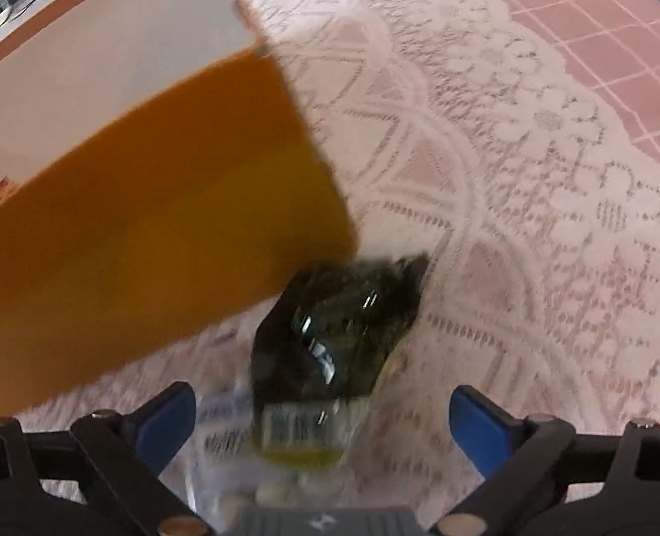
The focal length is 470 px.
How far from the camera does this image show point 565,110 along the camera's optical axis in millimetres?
228

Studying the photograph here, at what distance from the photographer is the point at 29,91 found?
0.284 metres

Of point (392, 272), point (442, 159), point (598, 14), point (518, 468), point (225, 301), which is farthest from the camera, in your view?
point (598, 14)

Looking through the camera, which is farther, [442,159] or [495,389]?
[442,159]

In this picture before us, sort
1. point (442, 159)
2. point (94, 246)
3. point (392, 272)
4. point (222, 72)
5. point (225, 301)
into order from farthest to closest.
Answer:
point (442, 159) > point (225, 301) > point (392, 272) > point (94, 246) > point (222, 72)

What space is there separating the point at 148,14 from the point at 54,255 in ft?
0.707

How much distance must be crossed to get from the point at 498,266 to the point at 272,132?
0.370 feet

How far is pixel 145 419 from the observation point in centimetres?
10.5

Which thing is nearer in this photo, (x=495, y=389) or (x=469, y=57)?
(x=495, y=389)

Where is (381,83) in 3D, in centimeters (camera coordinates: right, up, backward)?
(3.2, 11.3, -27.5)

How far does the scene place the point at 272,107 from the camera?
0.460 feet

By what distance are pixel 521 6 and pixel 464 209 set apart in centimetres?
19.1

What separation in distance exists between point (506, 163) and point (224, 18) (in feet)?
0.728

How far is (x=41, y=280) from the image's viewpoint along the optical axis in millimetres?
158

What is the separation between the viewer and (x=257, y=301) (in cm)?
22.0

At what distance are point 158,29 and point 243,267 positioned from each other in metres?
0.211

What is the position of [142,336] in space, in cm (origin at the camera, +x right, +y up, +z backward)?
(-8.8, -3.2, -21.0)

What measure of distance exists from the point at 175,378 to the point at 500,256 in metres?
0.160

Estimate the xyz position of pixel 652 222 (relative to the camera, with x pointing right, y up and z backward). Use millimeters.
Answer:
(151, 22, -185)

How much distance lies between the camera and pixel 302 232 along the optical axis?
0.191 m

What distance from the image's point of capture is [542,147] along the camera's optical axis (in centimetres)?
22.0

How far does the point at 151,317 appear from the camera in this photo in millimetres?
201

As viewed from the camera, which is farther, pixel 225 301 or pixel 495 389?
pixel 225 301
